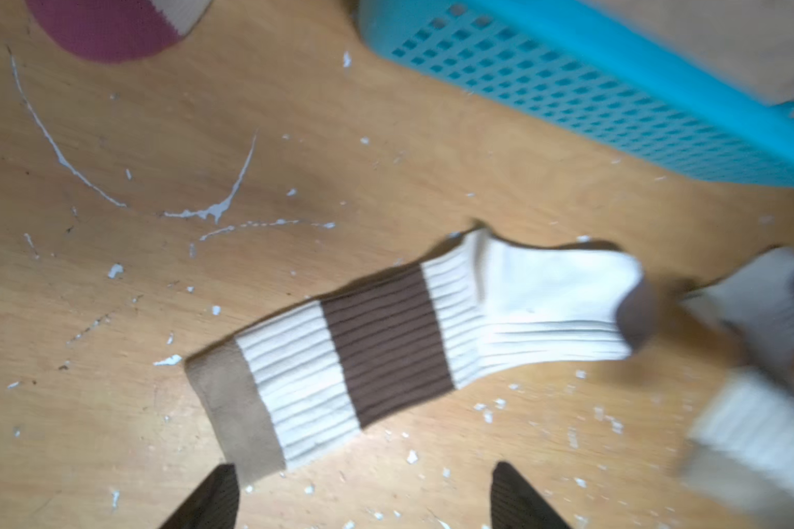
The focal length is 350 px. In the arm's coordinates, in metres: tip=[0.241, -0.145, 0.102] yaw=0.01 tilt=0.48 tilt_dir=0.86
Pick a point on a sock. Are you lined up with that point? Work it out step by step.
Sock: pixel (369, 351)
Where the gripper would land: (292, 362)
Offset right in the image ≈ 0.044 m
Offset up in the image ≈ 0.002 m
Image right, in the arm's axes = (cos(yaw), sin(yaw)) = (cos(0.01), sin(0.01)) = (1.000, 0.010)
Image up, in the arm's axes = (-sin(yaw), cos(yaw)) = (-0.010, 1.000)
Move = offset right × image right + offset up × image up = 0.044 × (1.000, 0.010) + 0.002 × (-0.010, 1.000) = (0.044, 0.002) m
Goal = tip + move = (0.241, -0.145) + (0.044, 0.002) = (0.285, -0.143) m
Length of the move = √(0.044² + 0.002²) = 0.044 m
Lined up (within 0.02 m)? 0.044 ≥ 0.02, so no
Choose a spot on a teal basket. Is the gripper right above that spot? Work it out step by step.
Teal basket: pixel (546, 68)
Where the gripper would land: (292, 362)
Offset right in the image ≈ 0.090 m
Offset up in the image ≈ 0.123 m
Image right, in the arm's axes = (cos(yaw), sin(yaw)) = (cos(0.01), sin(0.01)) = (1.000, 0.010)
Image up, in the arm's axes = (-sin(yaw), cos(yaw)) = (-0.010, 1.000)
Move = offset right × image right + offset up × image up = 0.090 × (1.000, 0.010) + 0.123 × (-0.010, 1.000) = (0.089, 0.124) m
Goal = tip + move = (0.241, -0.145) + (0.089, 0.124) = (0.330, -0.021) m
Length of the move = √(0.089² + 0.124²) = 0.153 m
Lined up (within 0.02 m)? 0.153 ≥ 0.02, so no
